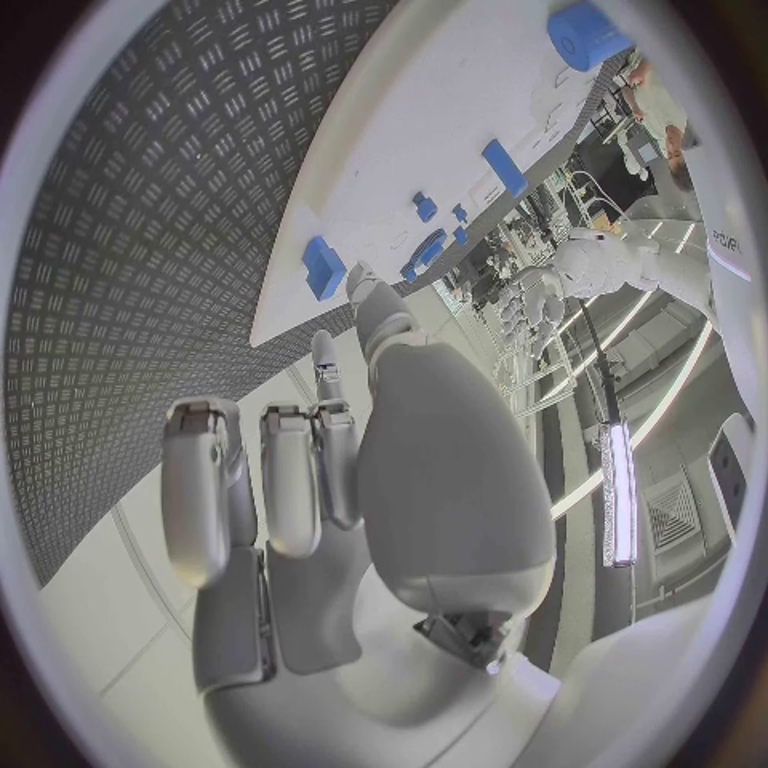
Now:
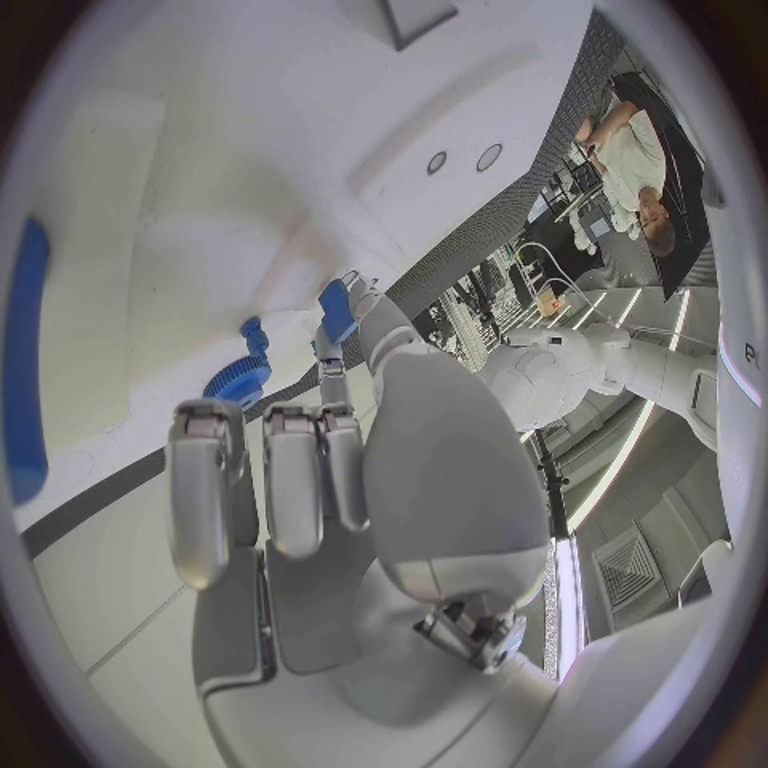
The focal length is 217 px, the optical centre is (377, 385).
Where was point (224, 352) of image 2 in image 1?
[441, 220]
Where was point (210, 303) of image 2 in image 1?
[461, 189]
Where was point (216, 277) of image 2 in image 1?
[470, 179]
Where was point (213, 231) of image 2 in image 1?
[482, 163]
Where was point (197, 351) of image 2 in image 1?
[440, 213]
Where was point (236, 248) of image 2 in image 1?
[480, 170]
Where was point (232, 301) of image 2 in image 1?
[464, 192]
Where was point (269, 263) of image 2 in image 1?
[480, 178]
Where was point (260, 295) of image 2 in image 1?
[468, 192]
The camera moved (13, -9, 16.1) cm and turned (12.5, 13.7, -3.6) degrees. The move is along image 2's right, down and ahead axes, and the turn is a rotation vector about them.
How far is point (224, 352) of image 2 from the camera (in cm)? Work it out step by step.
Same point in image 1: (441, 220)
Lens distortion: too large to triangulate
Depth by eye: about 12.4 cm
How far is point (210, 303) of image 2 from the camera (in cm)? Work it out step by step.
Same point in image 1: (461, 189)
Lens distortion: too large to triangulate
Depth by eye: about 8.2 cm
